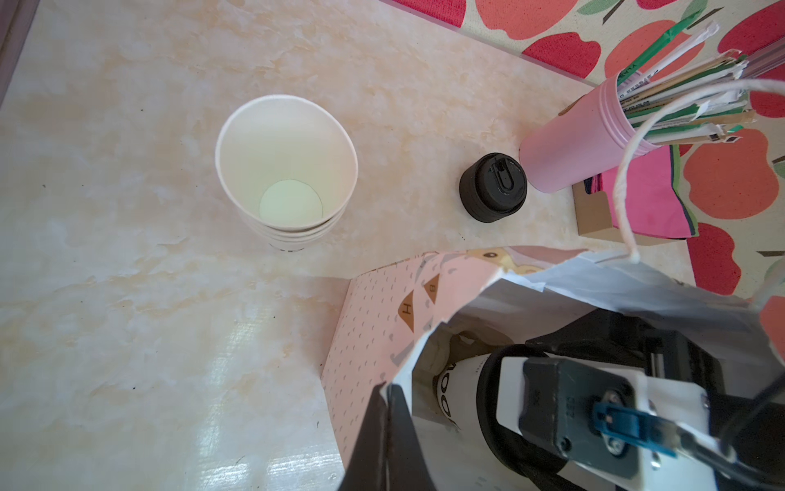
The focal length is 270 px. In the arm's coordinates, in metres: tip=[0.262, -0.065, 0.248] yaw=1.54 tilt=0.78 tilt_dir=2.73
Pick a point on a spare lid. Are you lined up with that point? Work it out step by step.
Spare lid: at (492, 187)
Going straight down, the gripper lands at: (315, 338)
Offset right in the image ≈ 0.221 m
Offset up in the image ≈ 0.182 m
Image right, in the arm's axes = (cos(yaw), sin(yaw)) = (cos(1.54), sin(1.54)) = (0.031, 1.000)
Image up, in the arm's axes = (-sin(yaw), cos(yaw)) = (-1.000, 0.031)
Move = offset right · image right + offset up · image up = 0.221 · (0.031, 1.000) + 0.182 · (-1.000, 0.031) = (-0.175, 0.227) m
Goal = tip + move = (0.262, -0.065) + (-0.175, 0.227) = (0.087, 0.162) m
Length of the move = √((-0.175)² + 0.227²) = 0.287 m
Lined up (within 0.02 m)? 0.287 ≥ 0.02, so no
